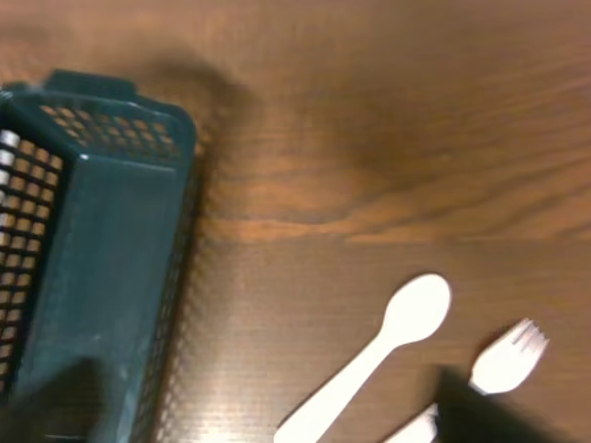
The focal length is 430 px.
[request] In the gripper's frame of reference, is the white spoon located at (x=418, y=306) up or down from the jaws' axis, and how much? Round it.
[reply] 4 in down.
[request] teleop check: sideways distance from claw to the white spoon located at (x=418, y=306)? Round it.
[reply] 4 in right.
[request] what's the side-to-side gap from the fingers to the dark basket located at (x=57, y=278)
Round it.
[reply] 6 in left.
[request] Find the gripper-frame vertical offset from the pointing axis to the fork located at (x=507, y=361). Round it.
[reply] 5 in down.
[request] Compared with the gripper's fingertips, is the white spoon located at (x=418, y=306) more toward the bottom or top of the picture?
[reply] Top.
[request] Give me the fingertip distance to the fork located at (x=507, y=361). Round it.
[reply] 10 in.
